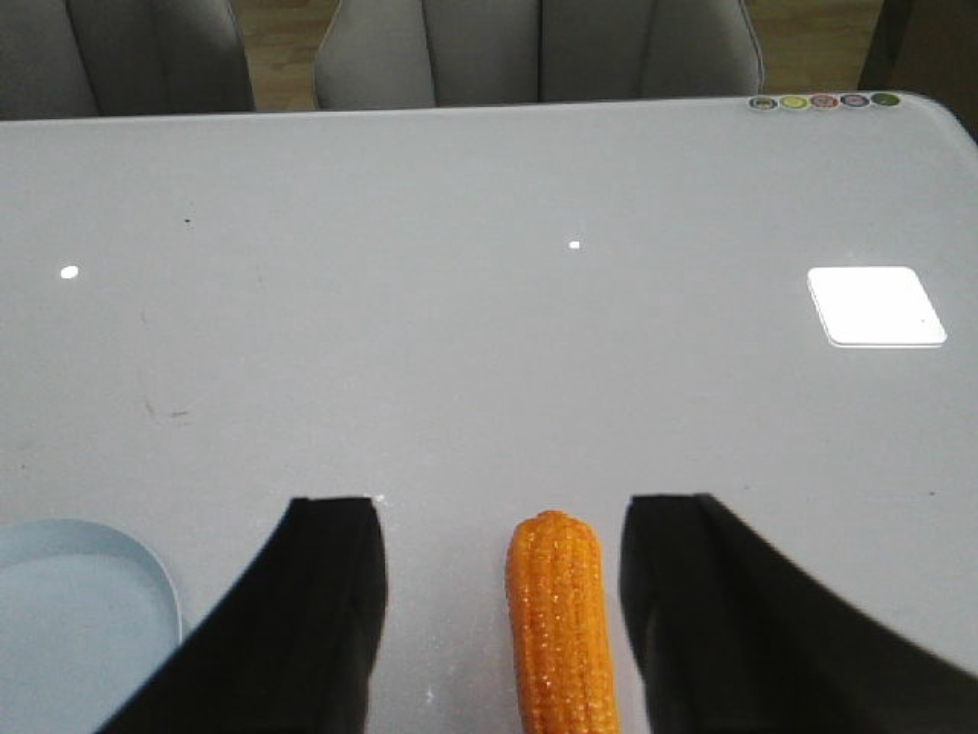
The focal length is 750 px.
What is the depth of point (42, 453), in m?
0.468
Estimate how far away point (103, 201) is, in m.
0.672
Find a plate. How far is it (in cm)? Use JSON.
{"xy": [77, 613], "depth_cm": 39.0}
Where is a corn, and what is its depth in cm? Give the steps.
Location: (564, 620)
Edge pixels: (512, 629), (607, 619)
Size in the image = sqrt((607 - 512)^2 + (629 - 619)^2) = 96 px
Real size ≈ 4.3 cm
Depth = focal length * real size / size in the image = 750 * 4.3 / 96 = 33.6 cm
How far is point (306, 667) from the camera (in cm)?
7.8
